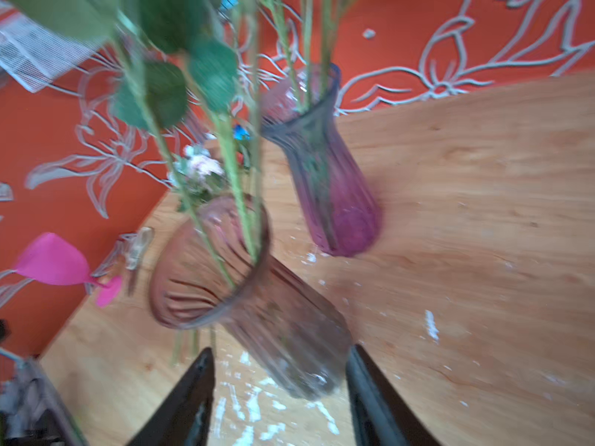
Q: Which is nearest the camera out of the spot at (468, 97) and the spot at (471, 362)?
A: the spot at (471, 362)
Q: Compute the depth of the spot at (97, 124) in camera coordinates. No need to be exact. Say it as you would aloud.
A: sixty-three centimetres
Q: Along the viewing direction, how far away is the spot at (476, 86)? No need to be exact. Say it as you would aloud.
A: forty-eight centimetres
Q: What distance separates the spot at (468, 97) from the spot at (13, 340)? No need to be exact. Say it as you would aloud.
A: one hundred six centimetres
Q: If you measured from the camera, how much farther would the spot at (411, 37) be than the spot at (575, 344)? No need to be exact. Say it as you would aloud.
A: twenty-four centimetres
